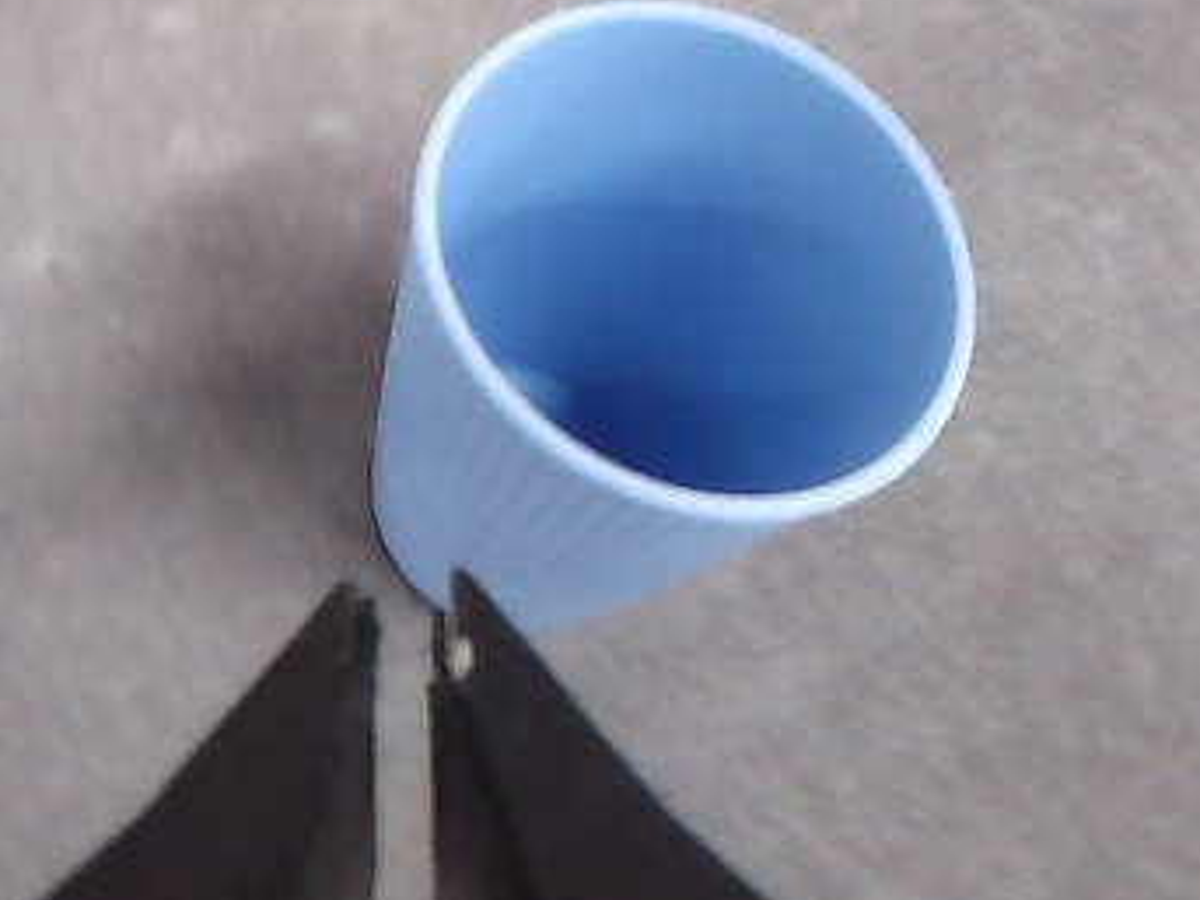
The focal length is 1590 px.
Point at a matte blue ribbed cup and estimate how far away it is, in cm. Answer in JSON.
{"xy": [683, 323], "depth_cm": 29.9}
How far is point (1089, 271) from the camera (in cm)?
37.8
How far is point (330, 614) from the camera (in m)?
0.12
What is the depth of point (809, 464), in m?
0.25
